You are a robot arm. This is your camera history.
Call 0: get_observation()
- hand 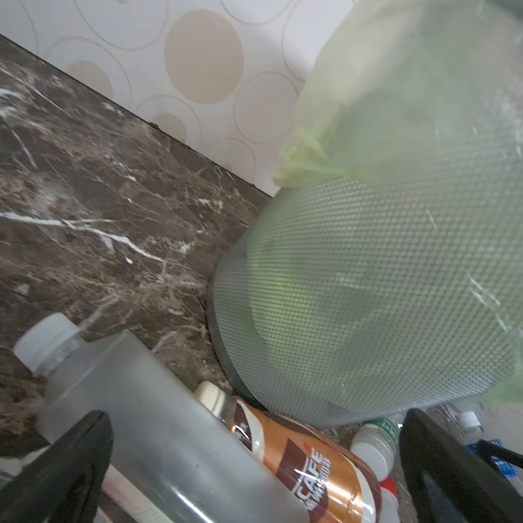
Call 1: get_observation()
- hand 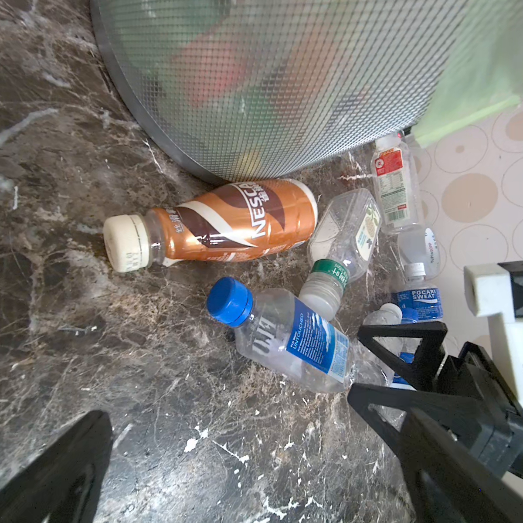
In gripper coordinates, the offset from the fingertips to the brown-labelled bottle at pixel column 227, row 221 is 15 mm to the left, 21 mm up and 129 mm forward.
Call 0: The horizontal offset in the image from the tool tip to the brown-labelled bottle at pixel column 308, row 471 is 43 mm to the right.
